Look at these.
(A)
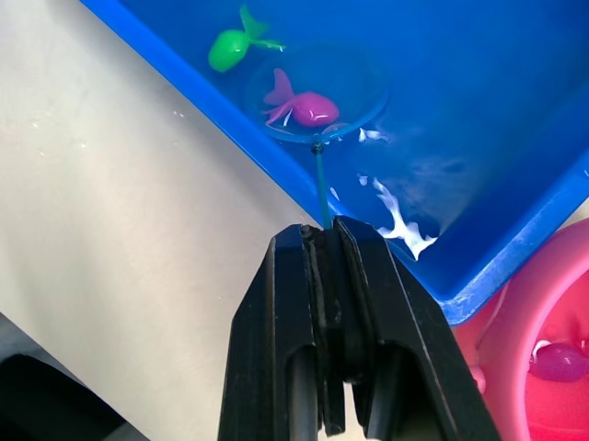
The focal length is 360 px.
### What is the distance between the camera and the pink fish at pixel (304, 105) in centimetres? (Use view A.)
17.9

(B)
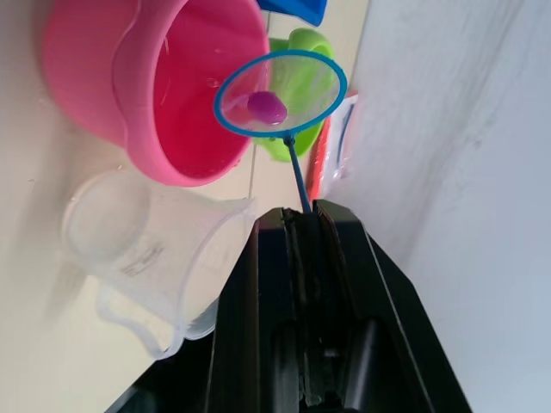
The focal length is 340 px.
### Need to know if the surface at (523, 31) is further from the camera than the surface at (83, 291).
Yes.

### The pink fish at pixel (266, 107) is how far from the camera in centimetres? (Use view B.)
18.8

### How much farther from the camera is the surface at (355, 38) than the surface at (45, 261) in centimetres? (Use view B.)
43.6

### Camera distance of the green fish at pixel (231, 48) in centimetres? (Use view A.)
18.3

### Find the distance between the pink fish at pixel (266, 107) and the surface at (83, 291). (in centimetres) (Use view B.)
20.3

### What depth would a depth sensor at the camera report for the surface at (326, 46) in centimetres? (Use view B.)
31.7

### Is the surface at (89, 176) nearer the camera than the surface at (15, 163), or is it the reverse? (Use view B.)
surface at (15, 163)

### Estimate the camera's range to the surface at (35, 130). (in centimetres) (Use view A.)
23.9

